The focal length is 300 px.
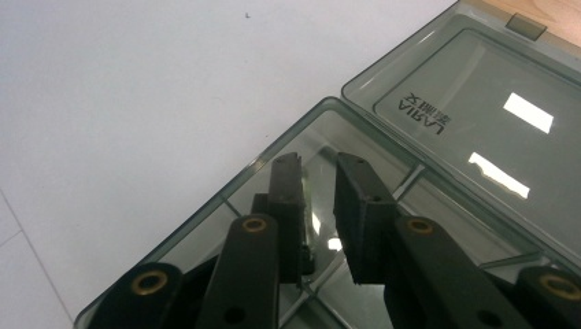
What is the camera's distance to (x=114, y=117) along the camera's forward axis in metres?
0.184

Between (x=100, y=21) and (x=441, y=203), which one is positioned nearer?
(x=441, y=203)

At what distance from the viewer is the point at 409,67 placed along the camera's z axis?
180 mm

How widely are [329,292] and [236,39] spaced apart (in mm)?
170

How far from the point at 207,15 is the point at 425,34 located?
152mm

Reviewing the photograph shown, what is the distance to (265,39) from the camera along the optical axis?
0.668 feet

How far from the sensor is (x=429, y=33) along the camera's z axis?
0.633 feet

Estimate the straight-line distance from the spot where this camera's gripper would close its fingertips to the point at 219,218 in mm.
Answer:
64

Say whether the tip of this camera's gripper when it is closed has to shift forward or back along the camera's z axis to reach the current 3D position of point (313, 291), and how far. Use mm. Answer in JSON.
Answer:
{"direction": "forward", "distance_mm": 22}

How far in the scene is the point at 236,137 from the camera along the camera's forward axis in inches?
6.80

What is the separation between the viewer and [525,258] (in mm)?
124

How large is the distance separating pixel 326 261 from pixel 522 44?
0.591 feet

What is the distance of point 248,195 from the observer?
0.515ft

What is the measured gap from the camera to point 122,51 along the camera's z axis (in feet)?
0.679

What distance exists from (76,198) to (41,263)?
0.115ft

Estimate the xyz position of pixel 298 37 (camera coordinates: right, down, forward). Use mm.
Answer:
(5, -86, 202)

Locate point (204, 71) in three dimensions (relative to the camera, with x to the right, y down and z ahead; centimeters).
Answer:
(-5.6, -6.0, 19.5)

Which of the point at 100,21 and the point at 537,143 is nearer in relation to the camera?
the point at 537,143

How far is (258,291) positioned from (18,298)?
6.31 inches

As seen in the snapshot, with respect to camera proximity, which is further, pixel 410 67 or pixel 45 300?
pixel 410 67

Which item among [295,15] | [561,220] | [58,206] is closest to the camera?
[561,220]

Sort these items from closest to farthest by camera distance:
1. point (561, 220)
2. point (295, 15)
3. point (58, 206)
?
point (561, 220)
point (58, 206)
point (295, 15)

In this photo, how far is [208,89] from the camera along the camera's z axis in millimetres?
188

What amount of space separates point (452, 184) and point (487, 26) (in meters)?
0.116

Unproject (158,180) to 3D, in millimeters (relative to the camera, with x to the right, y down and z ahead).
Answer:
(-73, 9, 164)

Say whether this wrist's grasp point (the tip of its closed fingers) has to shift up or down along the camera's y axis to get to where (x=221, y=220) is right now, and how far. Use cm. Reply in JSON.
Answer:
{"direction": "down", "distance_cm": 2.2}

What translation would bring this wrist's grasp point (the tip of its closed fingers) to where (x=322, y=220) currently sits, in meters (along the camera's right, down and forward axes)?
(0.007, 0.020, 0.031)
